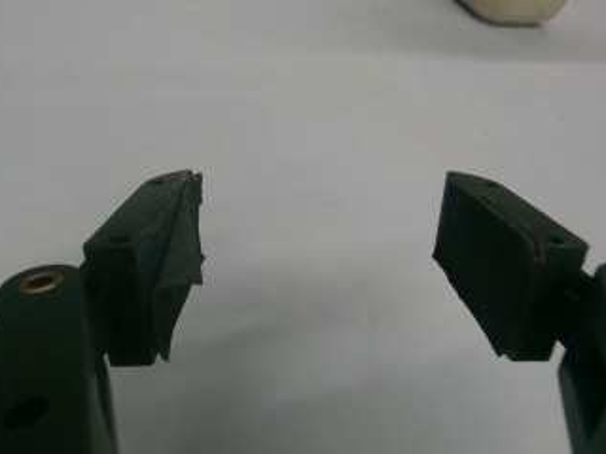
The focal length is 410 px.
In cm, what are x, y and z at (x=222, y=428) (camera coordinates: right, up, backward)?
(-2.1, -5.2, -10.6)

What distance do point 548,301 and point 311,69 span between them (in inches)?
7.06

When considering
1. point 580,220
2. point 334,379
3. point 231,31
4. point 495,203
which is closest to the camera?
point 495,203

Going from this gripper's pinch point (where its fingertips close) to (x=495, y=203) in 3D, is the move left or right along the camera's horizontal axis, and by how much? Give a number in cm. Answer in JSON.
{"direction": "right", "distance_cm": 3.9}

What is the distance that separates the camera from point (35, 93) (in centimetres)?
16.5

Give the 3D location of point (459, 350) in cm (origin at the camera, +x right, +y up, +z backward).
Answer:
(5.1, -4.1, -13.5)

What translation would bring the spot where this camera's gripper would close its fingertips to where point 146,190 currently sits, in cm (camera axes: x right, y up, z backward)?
(-4.1, 0.4, 1.0)

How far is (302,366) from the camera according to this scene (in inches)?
4.73

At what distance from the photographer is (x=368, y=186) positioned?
17.4 cm

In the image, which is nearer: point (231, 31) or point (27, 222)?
point (27, 222)

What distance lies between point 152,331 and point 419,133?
0.167 metres

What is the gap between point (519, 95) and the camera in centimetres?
25.5

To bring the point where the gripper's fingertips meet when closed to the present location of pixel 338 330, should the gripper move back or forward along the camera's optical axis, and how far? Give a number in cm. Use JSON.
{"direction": "forward", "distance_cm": 2.2}

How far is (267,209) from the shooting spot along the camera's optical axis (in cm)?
15.4

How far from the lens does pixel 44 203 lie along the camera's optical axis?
0.442ft

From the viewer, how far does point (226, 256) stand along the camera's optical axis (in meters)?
0.138

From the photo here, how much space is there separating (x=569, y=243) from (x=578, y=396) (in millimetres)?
27

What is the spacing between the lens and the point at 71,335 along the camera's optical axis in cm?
6.0

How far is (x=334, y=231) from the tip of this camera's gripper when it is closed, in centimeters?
4.8

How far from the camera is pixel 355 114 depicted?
0.204 meters

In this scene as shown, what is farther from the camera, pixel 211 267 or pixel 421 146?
pixel 421 146

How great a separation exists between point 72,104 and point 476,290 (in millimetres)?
164

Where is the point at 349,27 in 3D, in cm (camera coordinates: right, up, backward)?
(3.0, 12.8, -26.2)

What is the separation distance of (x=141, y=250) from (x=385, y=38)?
0.787 ft

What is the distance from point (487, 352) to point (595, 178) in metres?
0.138

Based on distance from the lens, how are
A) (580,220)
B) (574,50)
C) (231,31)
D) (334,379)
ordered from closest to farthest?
(334,379) < (580,220) < (231,31) < (574,50)

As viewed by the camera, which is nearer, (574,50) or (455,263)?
(455,263)
